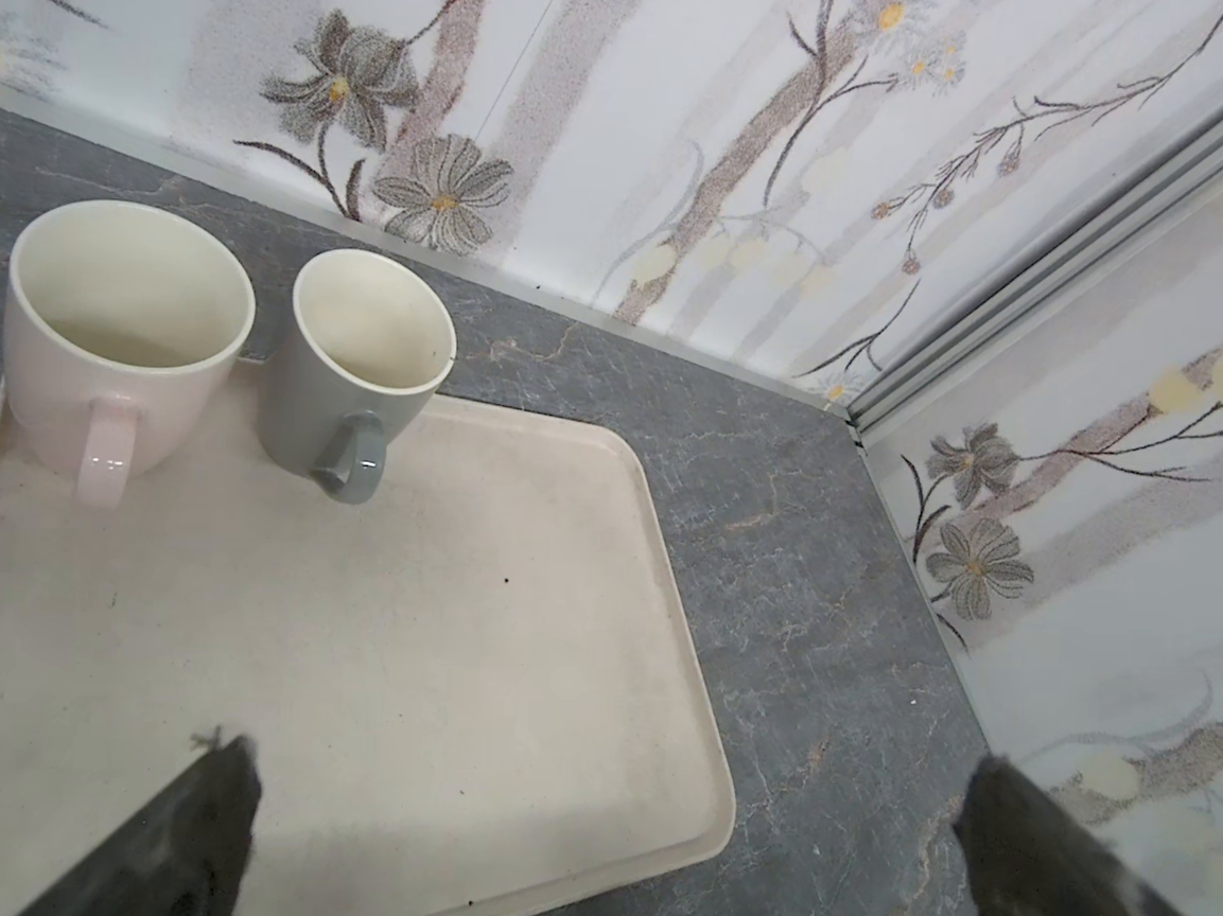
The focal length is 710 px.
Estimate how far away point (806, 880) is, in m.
0.43
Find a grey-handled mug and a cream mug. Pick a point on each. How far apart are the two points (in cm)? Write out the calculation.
Grey-handled mug: at (317, 425), depth ~ 33.1 cm
Cream mug: at (133, 301), depth ~ 30.8 cm
Difference across the image ~ 8.8 cm
Depth difference = 33.1 - 30.8 = 2.3 cm
Distance = sqrt(difference across the image**2 + depth difference**2) = sqrt(8.8**2 + 2.3**2) = 9.1 cm
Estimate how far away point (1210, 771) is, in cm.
58.2
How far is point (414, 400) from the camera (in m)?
0.33
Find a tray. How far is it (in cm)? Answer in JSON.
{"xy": [444, 650], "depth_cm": 37.1}
